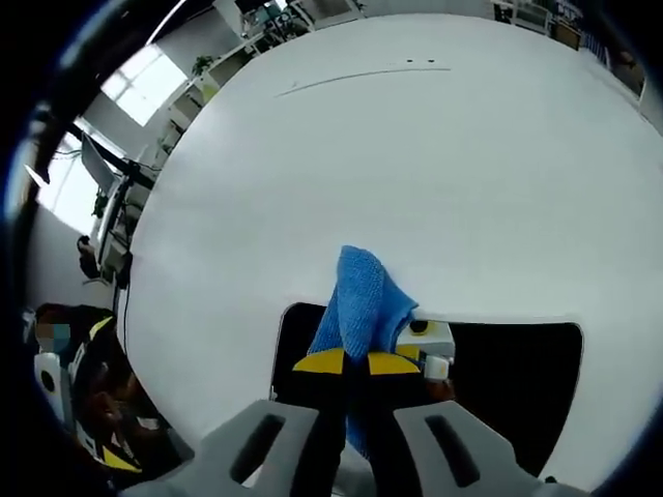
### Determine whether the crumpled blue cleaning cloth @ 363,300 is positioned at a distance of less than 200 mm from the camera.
Yes

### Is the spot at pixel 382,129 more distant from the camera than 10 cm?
Yes

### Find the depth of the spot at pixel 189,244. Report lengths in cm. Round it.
The depth is 24 cm.

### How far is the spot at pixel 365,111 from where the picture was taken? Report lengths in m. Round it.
Roughly 0.21 m.

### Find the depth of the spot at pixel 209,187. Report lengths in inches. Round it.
Approximately 11 in.

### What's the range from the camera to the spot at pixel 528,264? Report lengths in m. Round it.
0.11 m, roughly.

